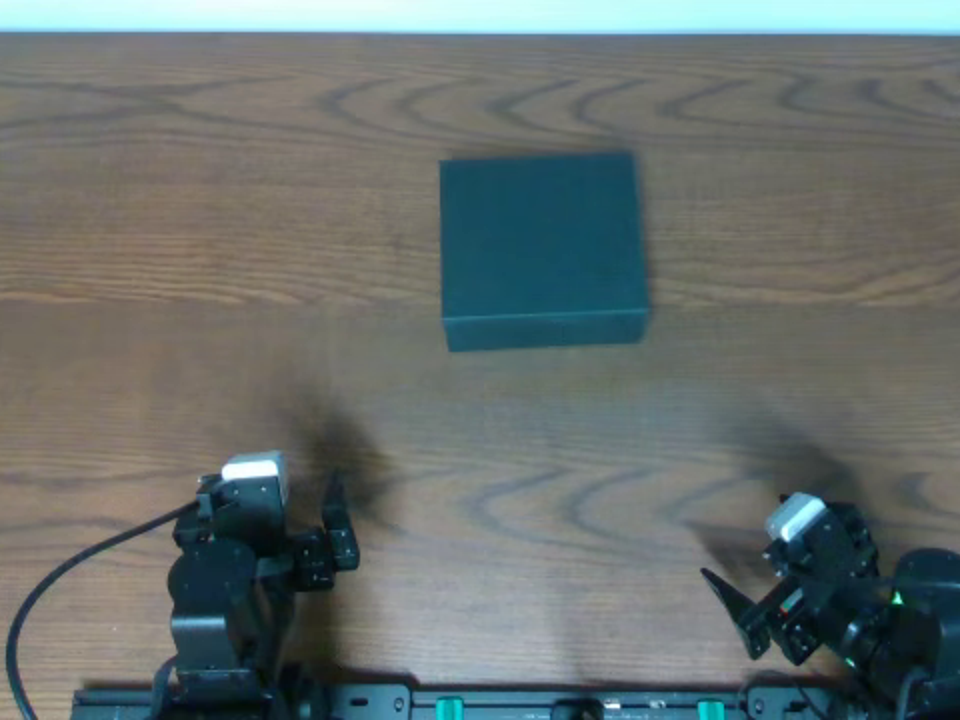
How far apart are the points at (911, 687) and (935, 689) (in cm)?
3.6
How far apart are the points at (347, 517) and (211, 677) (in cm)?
16.7
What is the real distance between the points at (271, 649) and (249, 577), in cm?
8.3
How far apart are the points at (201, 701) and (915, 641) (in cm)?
48.5
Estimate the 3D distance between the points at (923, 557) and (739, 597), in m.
0.154
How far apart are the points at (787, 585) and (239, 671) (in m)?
0.406
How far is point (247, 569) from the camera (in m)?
0.604
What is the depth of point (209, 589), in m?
0.591
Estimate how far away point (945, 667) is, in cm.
59.3
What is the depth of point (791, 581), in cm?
71.2
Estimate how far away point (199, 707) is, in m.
0.627
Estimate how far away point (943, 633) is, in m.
0.576
